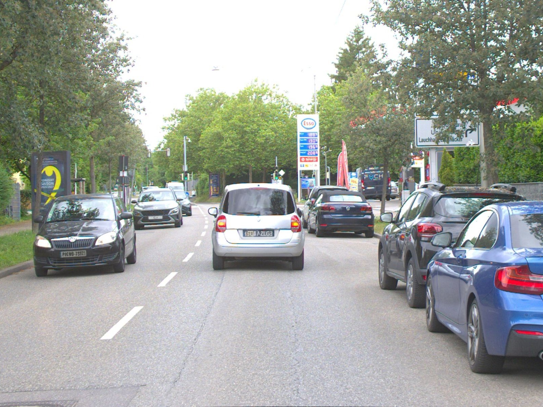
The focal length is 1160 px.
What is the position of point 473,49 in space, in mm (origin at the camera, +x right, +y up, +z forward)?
(3955, 2988, 22653)

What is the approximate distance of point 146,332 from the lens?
12.2 metres

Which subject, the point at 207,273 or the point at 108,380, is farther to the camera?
the point at 207,273

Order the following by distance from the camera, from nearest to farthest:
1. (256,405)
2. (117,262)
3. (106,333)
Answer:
(256,405), (106,333), (117,262)

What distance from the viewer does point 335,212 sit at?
34658 mm

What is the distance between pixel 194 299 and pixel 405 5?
9831 millimetres

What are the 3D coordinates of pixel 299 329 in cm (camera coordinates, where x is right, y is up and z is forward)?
(30, -134, 1245)

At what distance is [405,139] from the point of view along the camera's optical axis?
41.6m

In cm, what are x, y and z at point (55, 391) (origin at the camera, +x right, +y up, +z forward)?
(-164, -142, 887)

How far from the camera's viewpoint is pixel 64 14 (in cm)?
2678

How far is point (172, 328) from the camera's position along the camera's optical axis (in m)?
12.5

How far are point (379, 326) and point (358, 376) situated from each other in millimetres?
3326

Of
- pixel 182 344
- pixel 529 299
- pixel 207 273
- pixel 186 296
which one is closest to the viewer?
pixel 529 299

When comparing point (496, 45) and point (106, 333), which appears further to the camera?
point (496, 45)

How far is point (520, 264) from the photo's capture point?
8.83 m

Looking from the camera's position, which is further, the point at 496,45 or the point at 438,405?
the point at 496,45

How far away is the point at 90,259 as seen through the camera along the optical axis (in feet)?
70.5

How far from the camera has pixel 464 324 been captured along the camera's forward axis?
10633mm

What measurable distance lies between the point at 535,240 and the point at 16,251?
735 inches

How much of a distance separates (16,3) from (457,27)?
8.88 metres

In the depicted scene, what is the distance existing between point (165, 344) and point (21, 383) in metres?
2.20

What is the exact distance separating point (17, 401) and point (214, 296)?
7.33 metres

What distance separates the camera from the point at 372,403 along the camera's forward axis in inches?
323
